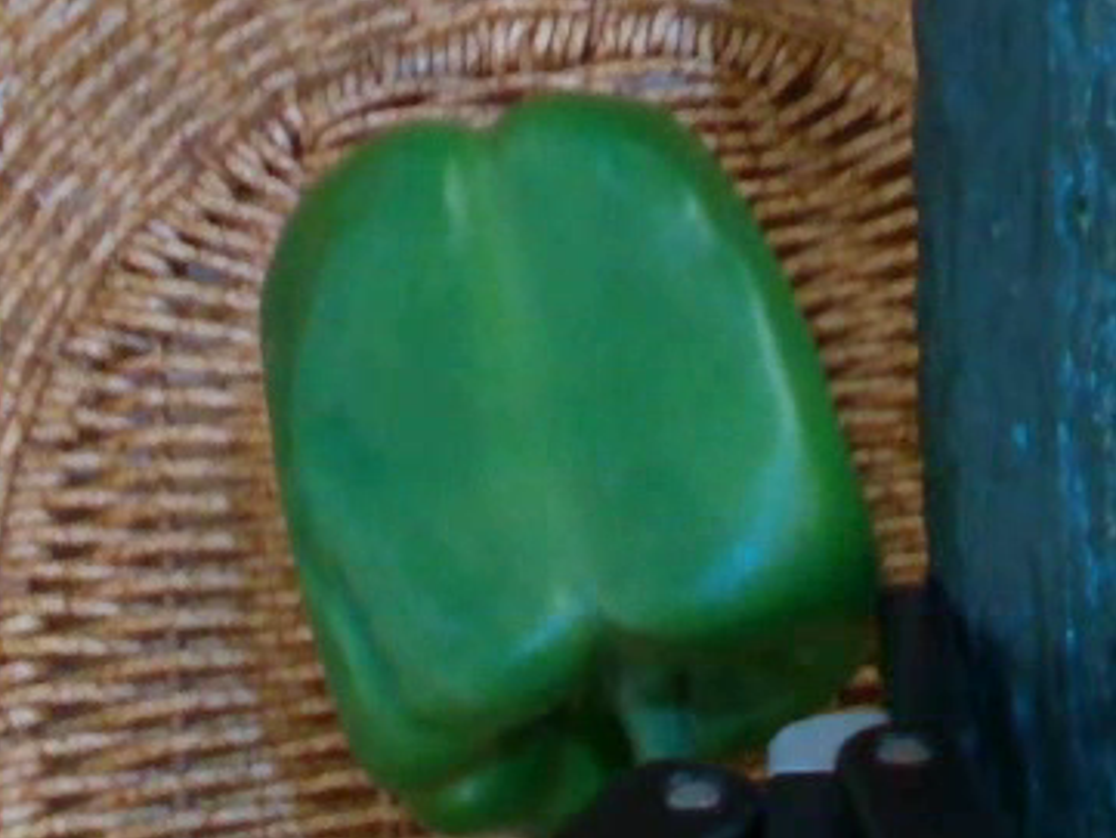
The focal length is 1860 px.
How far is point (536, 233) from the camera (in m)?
0.223
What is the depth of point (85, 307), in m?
0.277
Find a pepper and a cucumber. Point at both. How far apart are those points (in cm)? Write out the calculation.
Pepper: at (576, 514), depth ~ 20.8 cm
Cucumber: at (1077, 26), depth ~ 16.4 cm
Offset across the image ~ 6.7 cm
Depth offset = 20.8 - 16.4 = 4.4 cm
Straight-line distance = sqrt(offset across the image**2 + depth offset**2) = sqrt(6.7**2 + 4.4**2) = 8.0 cm
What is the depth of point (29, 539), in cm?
26.5
